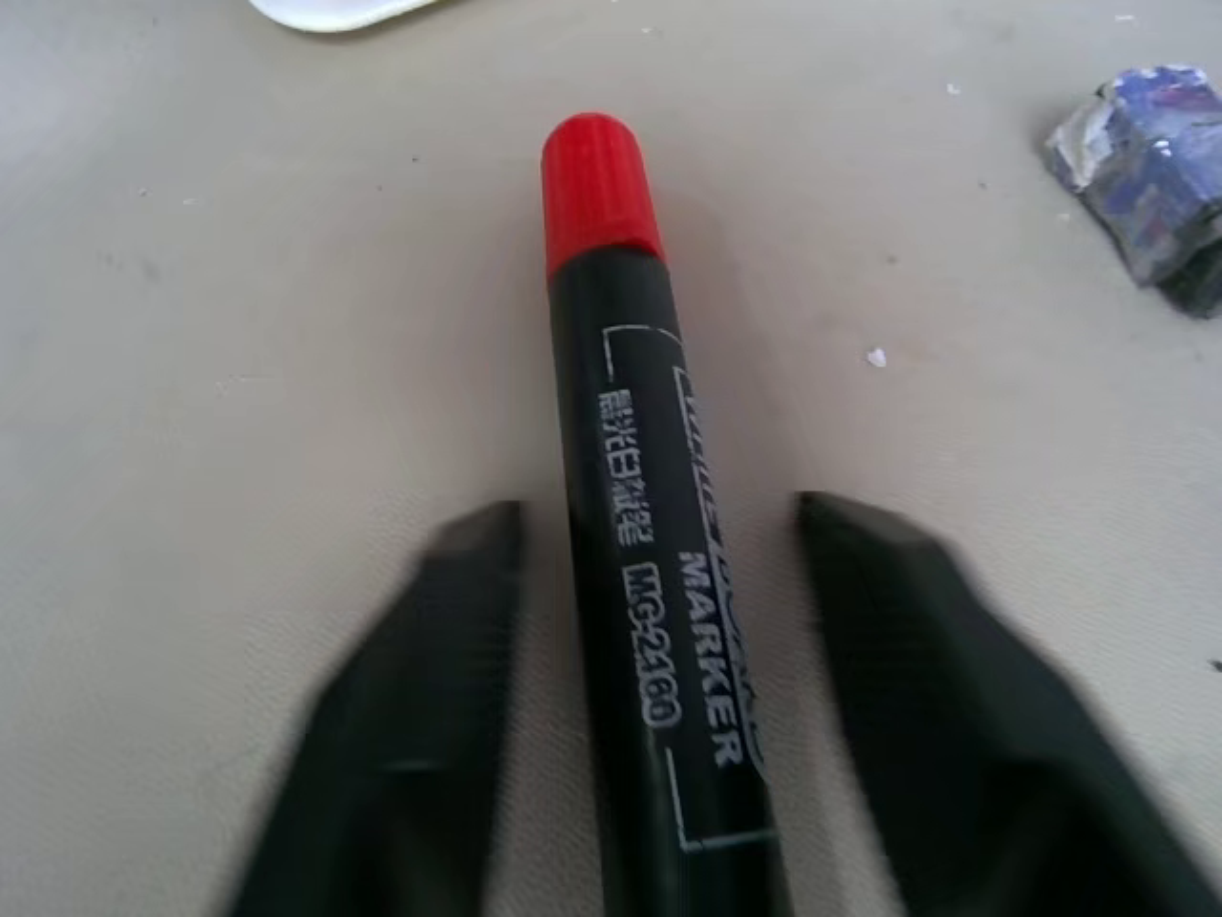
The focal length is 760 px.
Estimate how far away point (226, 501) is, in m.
0.11
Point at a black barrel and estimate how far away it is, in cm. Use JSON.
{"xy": [631, 556], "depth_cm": 8.1}
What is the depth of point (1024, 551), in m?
0.10
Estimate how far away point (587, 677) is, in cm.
8.0
